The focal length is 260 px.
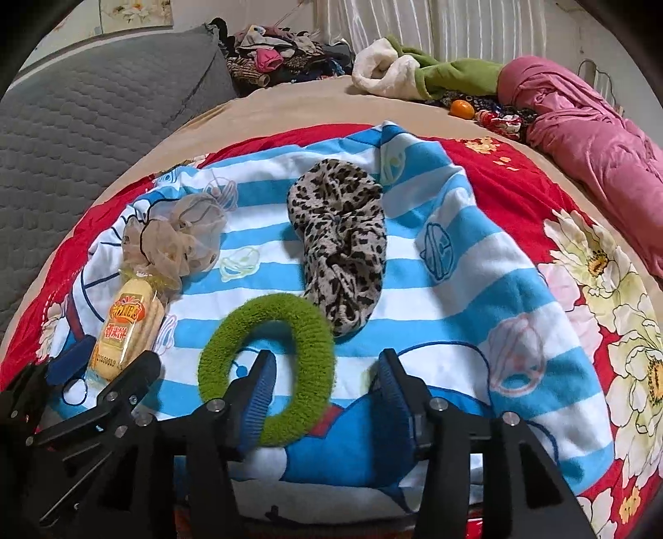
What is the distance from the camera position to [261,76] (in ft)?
3.428

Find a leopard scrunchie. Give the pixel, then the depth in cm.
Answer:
(340, 244), 14.2 cm

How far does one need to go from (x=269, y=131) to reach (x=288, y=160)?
1.019 feet

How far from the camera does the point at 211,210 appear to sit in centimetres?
18.8

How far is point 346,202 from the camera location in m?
0.165

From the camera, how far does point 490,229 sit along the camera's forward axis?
0.369 feet

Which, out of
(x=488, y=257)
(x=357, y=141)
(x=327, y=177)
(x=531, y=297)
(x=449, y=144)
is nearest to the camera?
(x=531, y=297)

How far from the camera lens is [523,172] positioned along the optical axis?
215mm

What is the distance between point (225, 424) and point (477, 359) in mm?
121

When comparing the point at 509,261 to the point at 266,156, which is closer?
the point at 509,261

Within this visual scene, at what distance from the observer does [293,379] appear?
13.0 centimetres

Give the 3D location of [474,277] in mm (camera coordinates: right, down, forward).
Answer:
(77, -7, 120)

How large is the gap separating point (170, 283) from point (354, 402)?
151mm

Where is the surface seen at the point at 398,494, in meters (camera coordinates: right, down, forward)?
(0.026, 0.077, 0.071)

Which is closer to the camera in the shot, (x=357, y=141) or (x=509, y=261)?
(x=509, y=261)

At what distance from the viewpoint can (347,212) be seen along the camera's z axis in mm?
166

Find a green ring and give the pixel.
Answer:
(314, 362)

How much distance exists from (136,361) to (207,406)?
78mm

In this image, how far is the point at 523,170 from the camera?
0.725 feet
